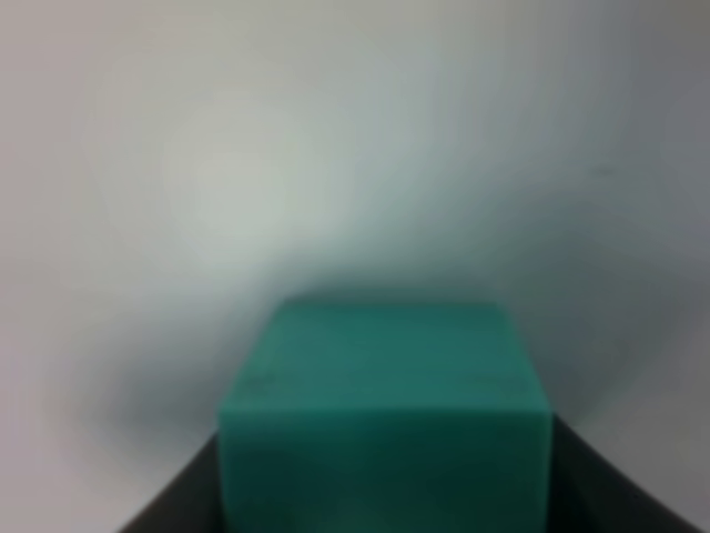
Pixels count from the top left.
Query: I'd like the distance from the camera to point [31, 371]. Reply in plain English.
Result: Relative to the camera, point [31, 371] sits at a depth of 13.0cm.
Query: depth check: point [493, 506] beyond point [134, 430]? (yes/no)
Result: No
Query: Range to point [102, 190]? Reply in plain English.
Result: Measured from the camera, point [102, 190] is 12.0cm away.
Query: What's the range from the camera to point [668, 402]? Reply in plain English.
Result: Point [668, 402] is at a depth of 12.3cm.
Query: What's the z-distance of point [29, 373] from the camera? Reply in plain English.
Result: The distance from the camera to point [29, 373] is 13.0cm.
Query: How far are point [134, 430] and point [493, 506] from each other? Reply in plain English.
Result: The straight-line distance between point [134, 430] and point [493, 506] is 7.6cm.
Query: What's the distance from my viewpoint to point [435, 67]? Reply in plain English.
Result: In this image, the depth of point [435, 67] is roughly 11.2cm.
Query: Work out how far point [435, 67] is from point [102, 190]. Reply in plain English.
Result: Measured in 3D, the distance from point [435, 67] to point [102, 190] is 6.2cm.
